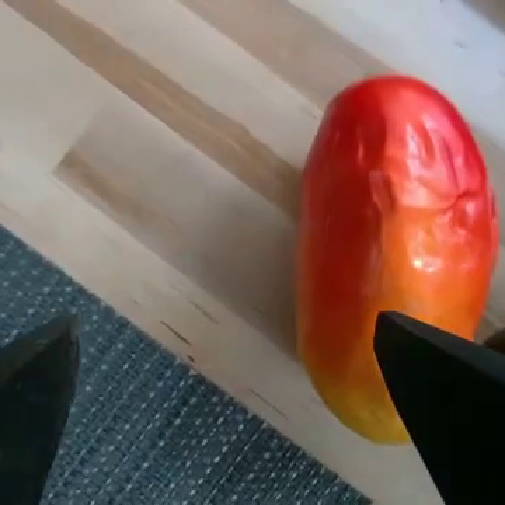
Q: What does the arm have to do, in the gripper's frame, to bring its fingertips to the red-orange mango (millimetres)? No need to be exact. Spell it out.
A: Forty-seven millimetres right, fifteen millimetres up, twenty-three millimetres forward.
